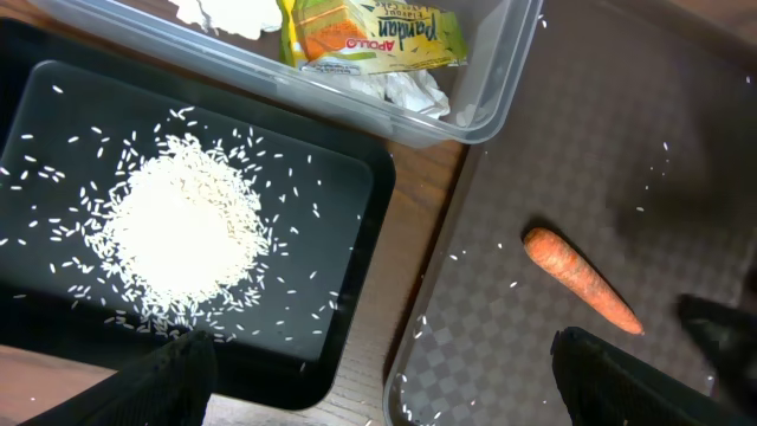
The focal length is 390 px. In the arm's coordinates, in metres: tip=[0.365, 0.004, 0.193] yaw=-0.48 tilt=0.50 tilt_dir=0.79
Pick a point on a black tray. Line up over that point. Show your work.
Black tray: at (49, 118)
Where the gripper would land: (338, 263)
Error right in the picture ≈ -0.201 m
Error up in the picture ≈ 0.100 m
Picture right, in the arm's axes = (cos(yaw), sin(yaw)) = (cos(-0.48), sin(-0.48)) = (0.887, -0.462)
Picture up, in the arm's axes = (-sin(yaw), cos(yaw)) = (0.462, 0.887)
Move = error right * picture right + error up * picture up = -0.201 * (0.887, -0.462) + 0.100 * (0.462, 0.887) = (-0.132, 0.182) m
Target = tip + move = (0.365, 0.004) + (-0.132, 0.182) = (0.233, 0.186) m
Distance to move = sqrt((-0.132)^2 + 0.182^2) = 0.225 m
Lined up before the move (within 0.02 m)? 0.225 >= 0.02, so no
